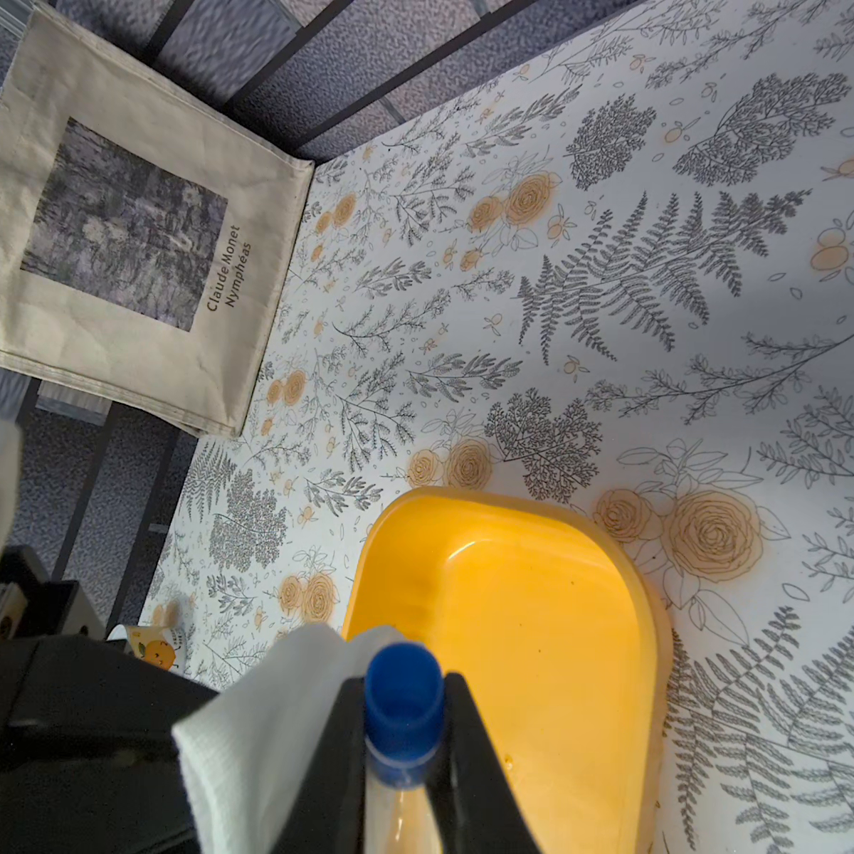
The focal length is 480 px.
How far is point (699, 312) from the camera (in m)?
0.252
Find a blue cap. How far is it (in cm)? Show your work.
Position in the image: (401, 674)
Opposite edges: (364, 714), (443, 714)
Size in pixels = 443 - 364 = 79 px
Real size ~ 1.3 cm
Depth = focal length * real size / size in pixels = 480 * 1.3 / 79 = 7.9 cm
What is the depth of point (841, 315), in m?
0.211
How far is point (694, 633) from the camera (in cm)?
21.7
